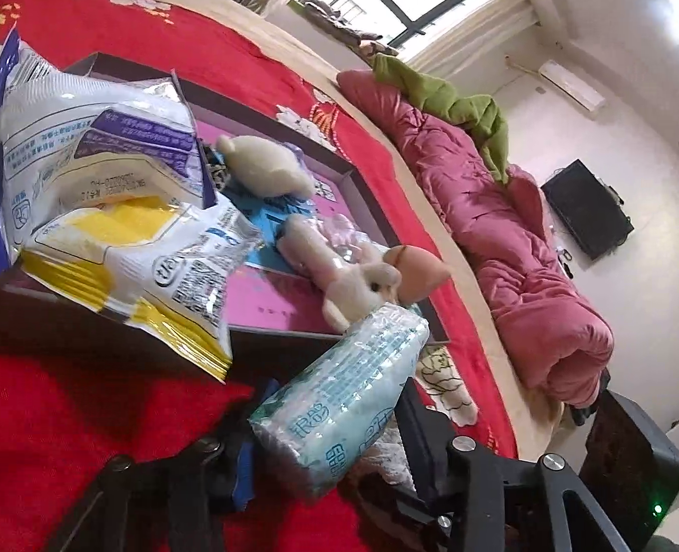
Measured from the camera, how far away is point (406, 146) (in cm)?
93.0

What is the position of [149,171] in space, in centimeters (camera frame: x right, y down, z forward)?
(-7.2, -4.2, 9.7)

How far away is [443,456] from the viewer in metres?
0.07

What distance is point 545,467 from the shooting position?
0.185 ft

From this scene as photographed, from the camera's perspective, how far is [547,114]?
7.422 ft

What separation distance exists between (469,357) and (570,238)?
7.850 ft

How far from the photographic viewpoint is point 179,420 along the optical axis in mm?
95

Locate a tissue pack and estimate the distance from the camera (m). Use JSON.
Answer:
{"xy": [345, 387], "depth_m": 0.092}

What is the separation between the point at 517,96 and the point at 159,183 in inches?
146.37

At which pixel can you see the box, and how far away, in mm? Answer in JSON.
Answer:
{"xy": [274, 335], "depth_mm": 111}

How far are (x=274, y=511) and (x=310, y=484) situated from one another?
0.05 meters

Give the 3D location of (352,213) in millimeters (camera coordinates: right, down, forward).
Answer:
(14, -65, 320)

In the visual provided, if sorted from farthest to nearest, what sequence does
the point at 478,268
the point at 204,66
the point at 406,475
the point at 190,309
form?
1. the point at 478,268
2. the point at 204,66
3. the point at 406,475
4. the point at 190,309

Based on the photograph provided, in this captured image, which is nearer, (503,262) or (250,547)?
(250,547)

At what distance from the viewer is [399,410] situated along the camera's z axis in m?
0.10

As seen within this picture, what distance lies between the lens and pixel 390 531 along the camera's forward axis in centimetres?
11.9

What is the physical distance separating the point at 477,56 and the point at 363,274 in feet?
11.70

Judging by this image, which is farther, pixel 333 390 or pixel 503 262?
pixel 503 262

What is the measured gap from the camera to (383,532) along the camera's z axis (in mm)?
122
